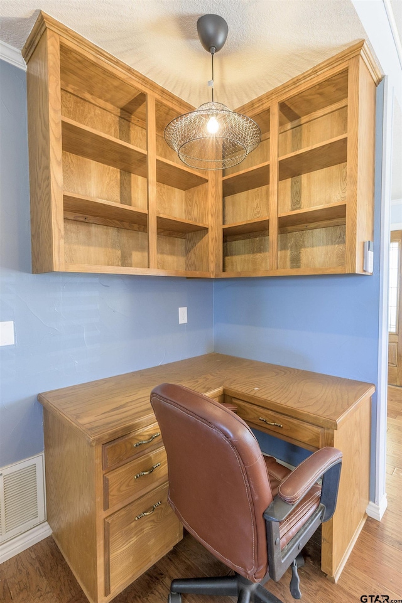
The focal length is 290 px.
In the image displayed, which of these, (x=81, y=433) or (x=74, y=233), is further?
(x=74, y=233)

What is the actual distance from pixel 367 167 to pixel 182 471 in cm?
167

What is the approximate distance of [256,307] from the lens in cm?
214

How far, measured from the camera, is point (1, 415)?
1383 mm

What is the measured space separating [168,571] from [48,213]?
1.74m

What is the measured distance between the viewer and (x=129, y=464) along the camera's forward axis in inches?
47.4

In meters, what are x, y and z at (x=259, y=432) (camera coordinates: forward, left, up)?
(2.09, -0.42, -0.95)

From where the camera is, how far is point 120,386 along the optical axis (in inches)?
63.0

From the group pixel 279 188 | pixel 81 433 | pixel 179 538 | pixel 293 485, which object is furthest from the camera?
pixel 279 188

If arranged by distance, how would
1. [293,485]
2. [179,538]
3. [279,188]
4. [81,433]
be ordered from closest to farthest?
[293,485]
[81,433]
[179,538]
[279,188]

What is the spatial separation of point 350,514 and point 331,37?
2.24m

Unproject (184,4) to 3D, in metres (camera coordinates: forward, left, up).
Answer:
(1.14, 0.07, 1.17)

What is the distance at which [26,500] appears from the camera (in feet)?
4.80

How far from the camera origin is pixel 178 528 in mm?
1433

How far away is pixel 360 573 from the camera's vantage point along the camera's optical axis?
1.34 m

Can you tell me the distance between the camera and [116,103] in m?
1.64

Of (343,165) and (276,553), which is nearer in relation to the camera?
(276,553)

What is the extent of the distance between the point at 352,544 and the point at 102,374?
1.61 m

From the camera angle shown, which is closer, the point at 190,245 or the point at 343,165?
the point at 343,165

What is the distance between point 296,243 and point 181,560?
6.18 ft

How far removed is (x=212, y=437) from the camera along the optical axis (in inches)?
32.4

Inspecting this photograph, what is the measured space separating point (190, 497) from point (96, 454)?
38 cm

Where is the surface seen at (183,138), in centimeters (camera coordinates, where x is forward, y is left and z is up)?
(133, 8, 75)
